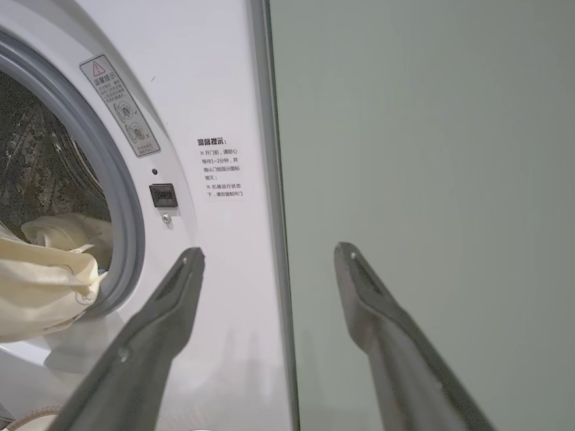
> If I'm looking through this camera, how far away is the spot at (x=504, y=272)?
25.3 centimetres
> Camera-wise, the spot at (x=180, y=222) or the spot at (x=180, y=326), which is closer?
the spot at (x=180, y=326)
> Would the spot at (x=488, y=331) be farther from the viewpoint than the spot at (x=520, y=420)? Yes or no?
no
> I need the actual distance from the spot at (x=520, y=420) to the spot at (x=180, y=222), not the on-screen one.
40.1 centimetres
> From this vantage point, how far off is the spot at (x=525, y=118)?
20.2 centimetres
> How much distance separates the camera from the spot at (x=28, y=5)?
21.9 centimetres
